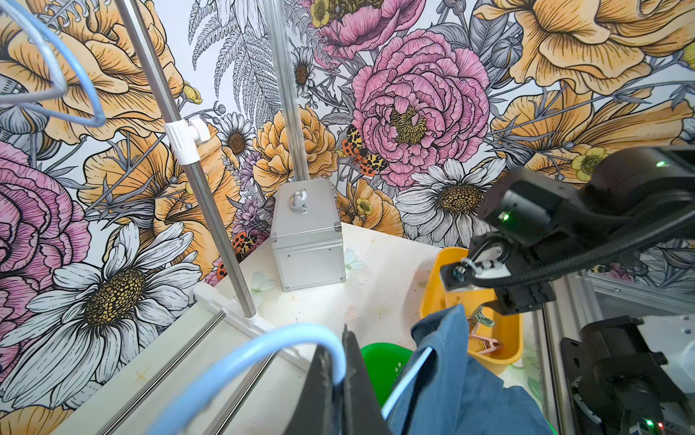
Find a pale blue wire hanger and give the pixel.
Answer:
[240,361]

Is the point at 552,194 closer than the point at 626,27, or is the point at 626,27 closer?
the point at 552,194

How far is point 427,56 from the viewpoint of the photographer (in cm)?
53.7

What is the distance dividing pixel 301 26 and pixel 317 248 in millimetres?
547

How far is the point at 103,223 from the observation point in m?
0.434

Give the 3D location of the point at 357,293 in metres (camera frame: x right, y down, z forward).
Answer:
(0.041, 0.189, 0.592)

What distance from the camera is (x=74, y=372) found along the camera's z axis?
43.9 cm

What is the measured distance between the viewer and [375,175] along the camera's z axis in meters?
0.753

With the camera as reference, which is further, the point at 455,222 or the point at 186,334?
the point at 455,222

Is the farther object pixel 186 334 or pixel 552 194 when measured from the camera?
pixel 186 334

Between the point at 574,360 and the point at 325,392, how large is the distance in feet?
1.855

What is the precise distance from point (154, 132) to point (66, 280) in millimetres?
279

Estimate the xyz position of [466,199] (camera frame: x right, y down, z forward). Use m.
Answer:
(0.336, -0.027, 0.648)

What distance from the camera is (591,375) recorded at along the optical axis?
0.355 m

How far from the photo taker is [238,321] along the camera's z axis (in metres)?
0.520

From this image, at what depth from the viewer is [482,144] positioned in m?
0.565

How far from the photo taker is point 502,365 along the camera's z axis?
38.0 centimetres

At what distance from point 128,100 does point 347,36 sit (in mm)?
482
